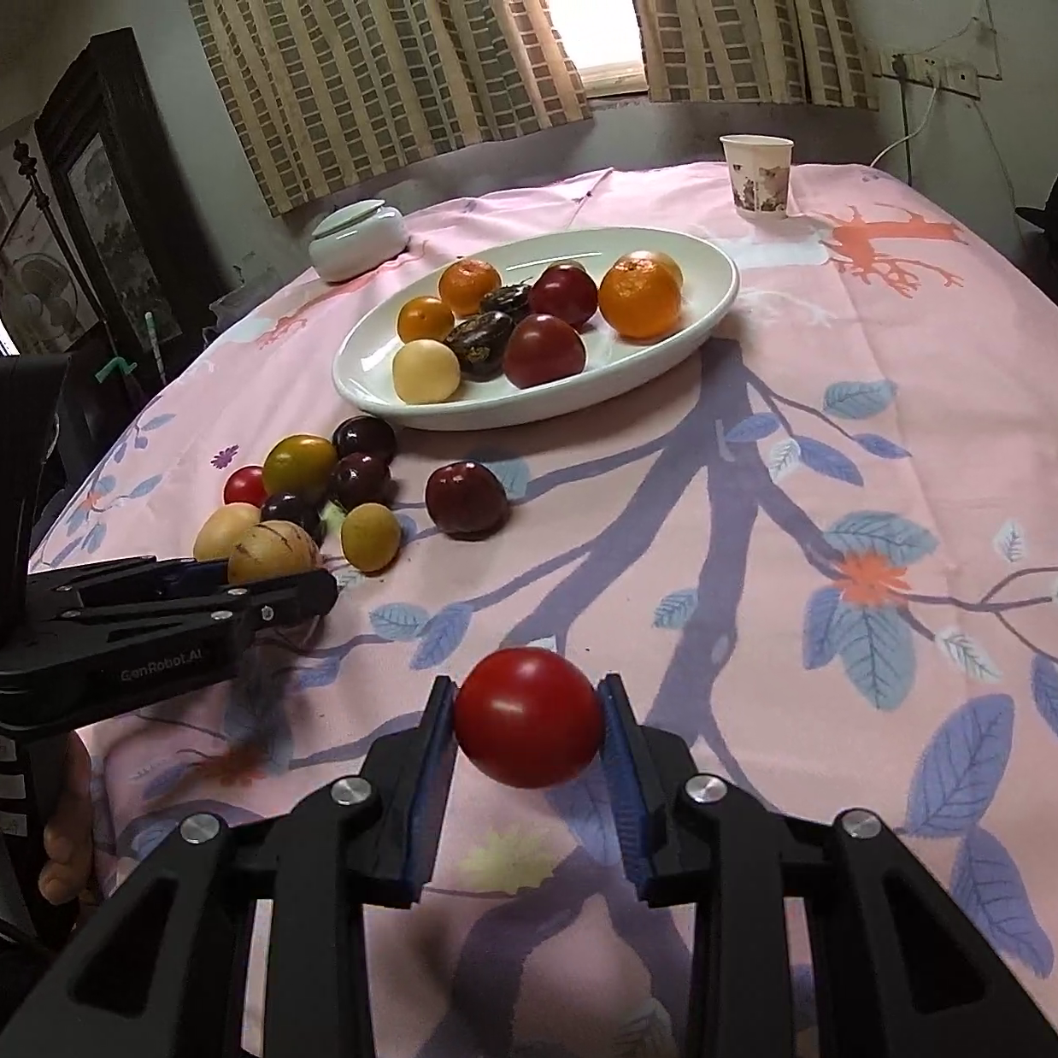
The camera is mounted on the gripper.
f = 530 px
Jaw opening for the dark purple fruit at <463, 496>? [millimeters]
31 mm, roughly.
The dark purple fruit at <463, 496> is how far from the camera? [millimeters]
Somewhere near 200 mm.
How far back from the lens is the paper cup? [millimeters]
342 mm or so.
